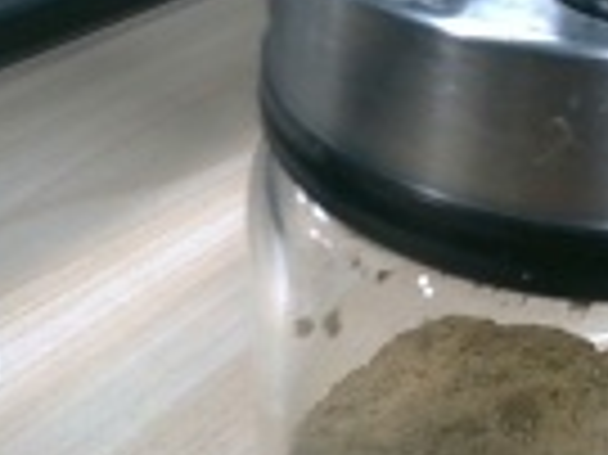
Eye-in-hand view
Question: Depth of point (168, 407) from the viewer?
Answer: Depth: 15.1 cm.

Question: How far is it from point (191, 412) over to point (168, 407)?
Answer: It's about 0.3 cm.

Question: Quick one: depth of point (231, 250)?
Answer: It's about 18.1 cm away.

